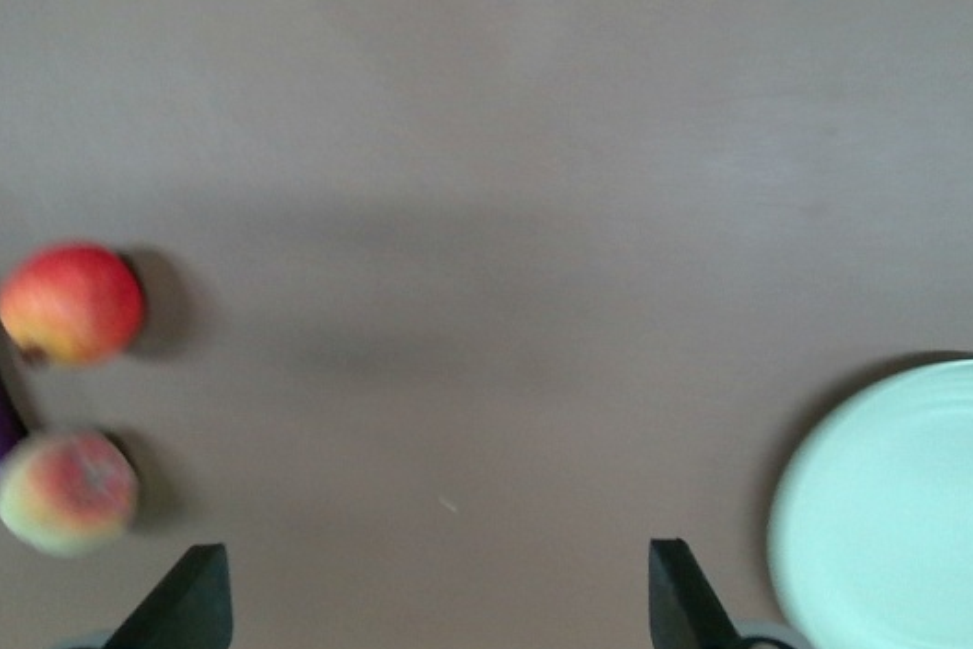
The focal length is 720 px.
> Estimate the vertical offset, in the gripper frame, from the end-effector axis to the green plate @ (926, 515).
Down 10.4 cm.
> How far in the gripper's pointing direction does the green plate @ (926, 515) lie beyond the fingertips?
25.4 cm.
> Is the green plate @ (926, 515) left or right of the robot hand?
Right.
